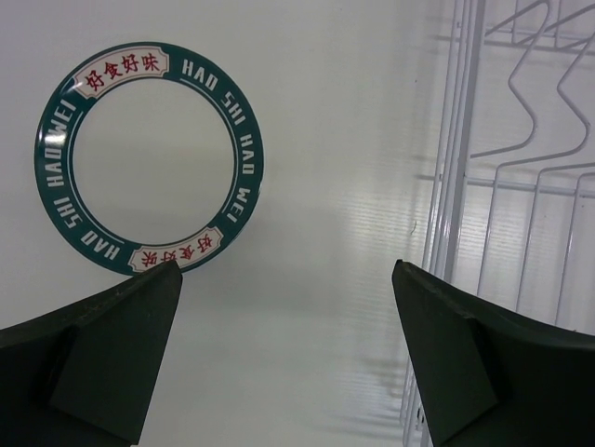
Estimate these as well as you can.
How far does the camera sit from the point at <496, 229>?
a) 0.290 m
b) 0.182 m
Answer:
a
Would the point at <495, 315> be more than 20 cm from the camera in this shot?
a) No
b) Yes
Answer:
a
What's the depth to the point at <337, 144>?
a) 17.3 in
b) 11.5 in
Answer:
b
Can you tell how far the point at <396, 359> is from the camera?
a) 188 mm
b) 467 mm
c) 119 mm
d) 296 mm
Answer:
d
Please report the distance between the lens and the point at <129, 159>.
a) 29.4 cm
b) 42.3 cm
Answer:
a
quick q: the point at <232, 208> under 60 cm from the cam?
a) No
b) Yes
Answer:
b
